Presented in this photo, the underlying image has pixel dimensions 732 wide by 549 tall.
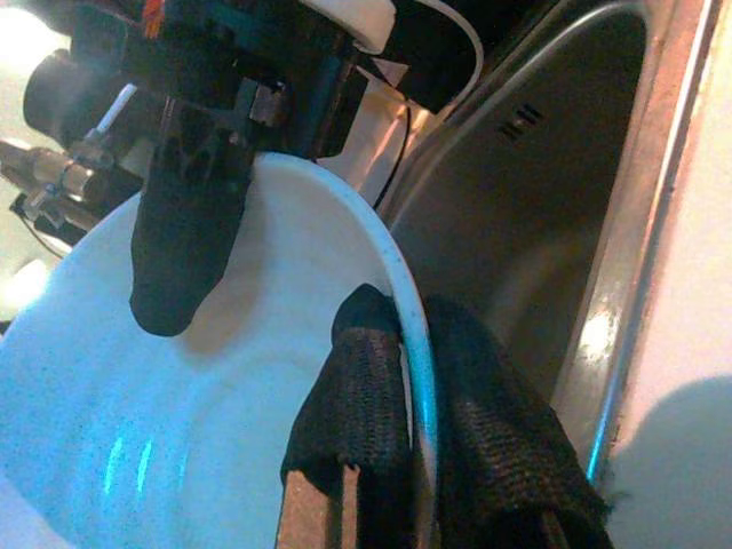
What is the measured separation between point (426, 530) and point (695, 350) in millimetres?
101

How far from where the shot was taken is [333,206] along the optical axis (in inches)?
4.39

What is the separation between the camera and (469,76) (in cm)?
47.8

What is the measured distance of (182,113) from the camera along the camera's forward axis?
0.12m

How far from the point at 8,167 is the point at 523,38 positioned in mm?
410

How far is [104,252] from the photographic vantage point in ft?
0.53

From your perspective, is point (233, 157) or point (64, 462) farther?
point (64, 462)

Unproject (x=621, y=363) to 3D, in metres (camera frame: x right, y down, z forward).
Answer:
(0.076, 0.025, 0.138)

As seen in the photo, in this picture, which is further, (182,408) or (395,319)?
(182,408)

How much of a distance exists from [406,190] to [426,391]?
0.49 meters

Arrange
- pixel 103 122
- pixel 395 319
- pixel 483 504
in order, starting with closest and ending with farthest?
pixel 483 504
pixel 395 319
pixel 103 122

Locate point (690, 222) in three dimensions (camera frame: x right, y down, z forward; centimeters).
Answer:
(10.2, -1.9, 14.5)

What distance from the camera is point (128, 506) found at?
0.512 feet

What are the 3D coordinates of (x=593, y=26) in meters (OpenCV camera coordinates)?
(0.148, -0.167, 0.300)

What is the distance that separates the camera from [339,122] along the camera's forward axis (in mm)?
139

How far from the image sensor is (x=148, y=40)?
0.11m

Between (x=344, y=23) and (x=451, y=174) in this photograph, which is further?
(x=451, y=174)

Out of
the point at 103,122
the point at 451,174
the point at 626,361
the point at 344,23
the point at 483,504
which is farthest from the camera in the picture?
the point at 451,174

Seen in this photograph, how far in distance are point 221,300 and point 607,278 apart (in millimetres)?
133

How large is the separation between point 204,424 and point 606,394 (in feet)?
0.43

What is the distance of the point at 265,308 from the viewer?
0.15 metres

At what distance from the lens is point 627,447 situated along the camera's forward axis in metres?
0.12

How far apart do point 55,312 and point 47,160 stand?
19.4 cm
